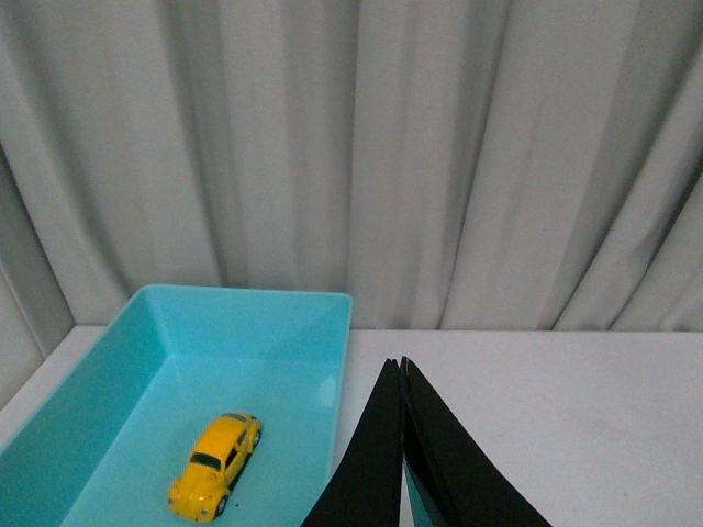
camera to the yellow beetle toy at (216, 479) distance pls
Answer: 36.9cm
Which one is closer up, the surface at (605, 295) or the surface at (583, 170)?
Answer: the surface at (583, 170)
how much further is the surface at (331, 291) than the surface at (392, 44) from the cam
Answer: 17.3cm
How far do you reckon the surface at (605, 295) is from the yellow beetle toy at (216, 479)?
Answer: 49.1cm
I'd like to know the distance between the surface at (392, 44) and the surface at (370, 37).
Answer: 2.0cm
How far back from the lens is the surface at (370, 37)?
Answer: 37.7cm
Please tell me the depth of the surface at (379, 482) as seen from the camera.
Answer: 6.4cm
